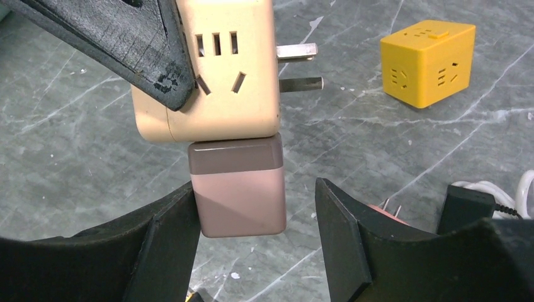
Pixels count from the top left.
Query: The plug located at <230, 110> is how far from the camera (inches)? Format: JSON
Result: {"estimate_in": 4.1}
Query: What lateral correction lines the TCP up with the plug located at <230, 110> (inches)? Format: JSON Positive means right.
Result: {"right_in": -0.4}
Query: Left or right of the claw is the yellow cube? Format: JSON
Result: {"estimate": "right"}
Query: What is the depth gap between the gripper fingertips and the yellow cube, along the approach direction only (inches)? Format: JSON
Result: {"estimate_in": 5.1}
